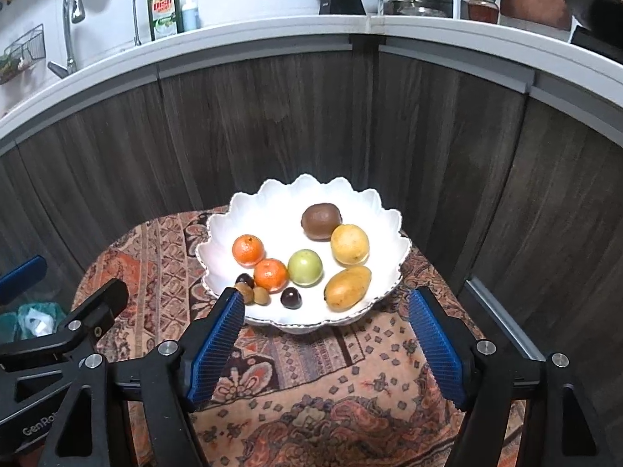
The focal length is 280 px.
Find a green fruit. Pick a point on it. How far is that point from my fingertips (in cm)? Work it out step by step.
Where the fingertips would meet: pixel (328, 293), depth ≈ 12.9 cm
Green fruit: pixel (305, 265), depth ≈ 35.4 cm
Ahead = object depth - fingertip depth = 35.4 - 12.9 = 22.5 cm
Right of the fingertips ≈ -2.8 cm
Down from the fingertips ≈ 2.7 cm
Distance = sqrt(ahead^2 + right^2 + down^2) = sqrt(22.5^2 + (-2.8)^2 + 2.7^2) = 22.8 cm
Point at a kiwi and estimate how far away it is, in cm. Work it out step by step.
Location: (321, 221)
Opposite edges: (300, 222), (341, 222)
Size in pixels = 341 - 300 = 41 px
Actual size ≈ 6.2 cm
Depth = focal length * actual size / size in pixels = 280 * 6.2 / 41 = 42.3 cm
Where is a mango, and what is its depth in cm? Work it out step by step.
Location: (347, 287)
Opposite edges: (337, 273), (359, 302)
Size in pixels = sqrt((359 - 337)^2 + (302 - 273)^2) = 36 px
Actual size ≈ 4.3 cm
Depth = focal length * actual size / size in pixels = 280 * 4.3 / 36 = 33.4 cm
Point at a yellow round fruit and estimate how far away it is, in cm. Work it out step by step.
Location: (350, 244)
Opposite edges: (331, 248), (369, 241)
Size in pixels = sqrt((369 - 331)^2 + (248 - 241)^2) = 39 px
Actual size ≈ 5.2 cm
Depth = focal length * actual size / size in pixels = 280 * 5.2 / 39 = 37.3 cm
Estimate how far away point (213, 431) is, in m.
0.216
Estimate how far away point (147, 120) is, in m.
0.446
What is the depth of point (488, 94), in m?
0.302
